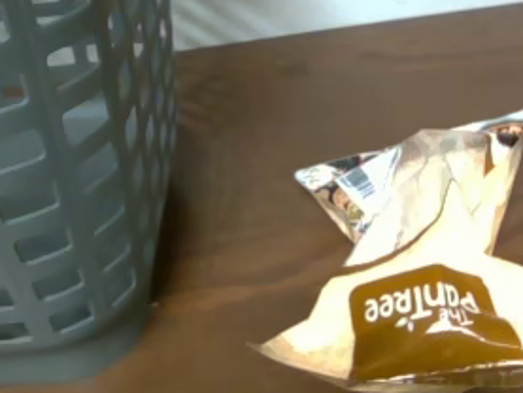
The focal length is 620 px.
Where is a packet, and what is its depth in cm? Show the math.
Position in the image: (437, 320)
Endpoints: (355, 251), (512, 387)
Apparent span = √((512 - 355)² + (387 - 251)²) = 208 px
Real span ≈ 9.0 cm
Depth = focal length · real span / apparent span = 620 · 9.0 / 208 = 26.8 cm
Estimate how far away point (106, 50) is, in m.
0.223
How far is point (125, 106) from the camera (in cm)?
25.3
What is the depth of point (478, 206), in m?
0.323
